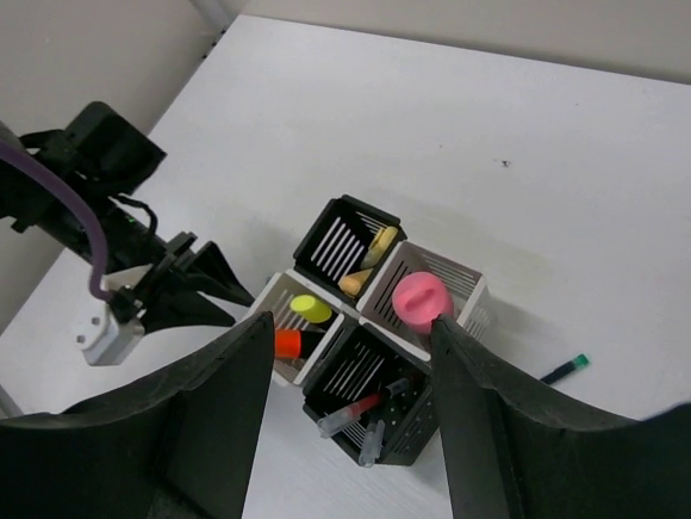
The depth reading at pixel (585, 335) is 404 millimeters.
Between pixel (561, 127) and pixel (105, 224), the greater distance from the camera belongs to pixel (561, 127).
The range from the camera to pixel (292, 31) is 753 millimeters.
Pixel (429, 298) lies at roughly 340 millimeters from the camera.
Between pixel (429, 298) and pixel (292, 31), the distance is 589 millimeters.
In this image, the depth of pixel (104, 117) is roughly 386 millimeters.
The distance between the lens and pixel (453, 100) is 569 millimeters.
